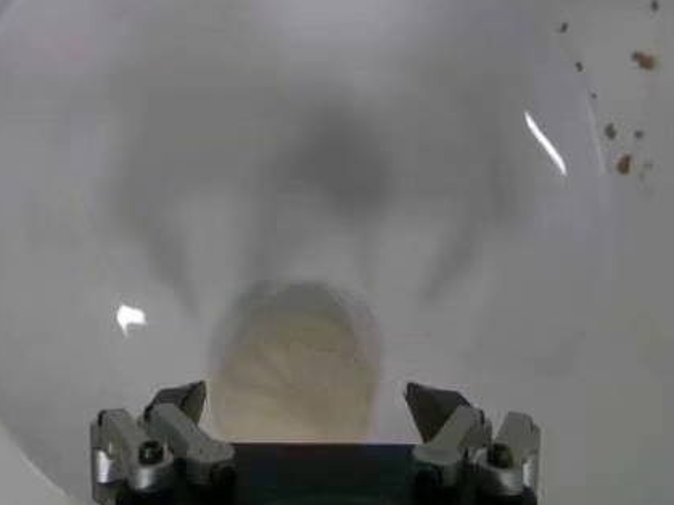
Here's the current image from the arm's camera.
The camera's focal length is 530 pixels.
From where the picture was taken, the baozi seen at (295, 362) is about 25 cm away.
Judging by eye, point (460, 293) is 29 cm from the camera.
In this image, the depth of point (102, 134) is roughly 24 cm.
